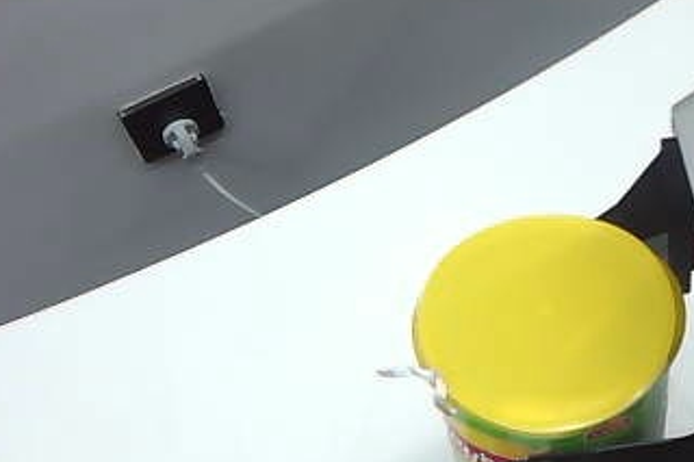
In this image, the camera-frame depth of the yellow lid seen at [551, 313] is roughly 27.7 cm.
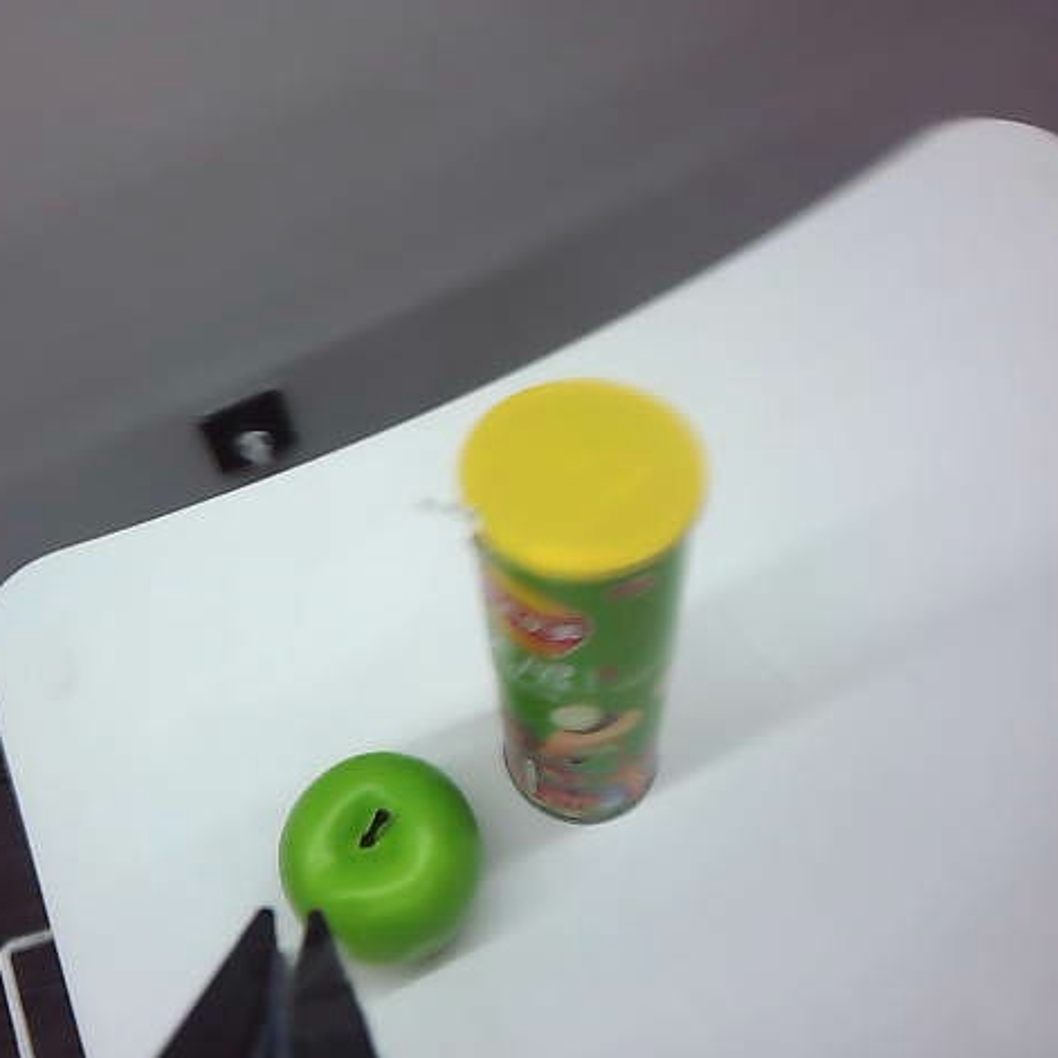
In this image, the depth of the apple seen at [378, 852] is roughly 37.8 cm.
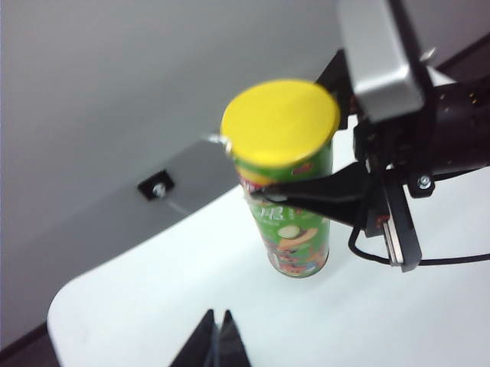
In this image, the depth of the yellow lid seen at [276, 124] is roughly 21.6 cm.
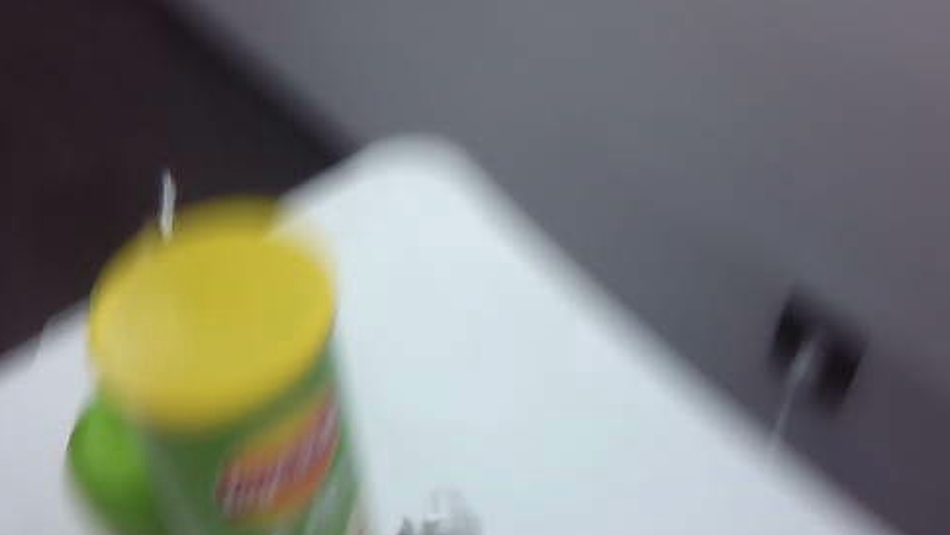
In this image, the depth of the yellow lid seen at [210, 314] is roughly 26.2 cm.
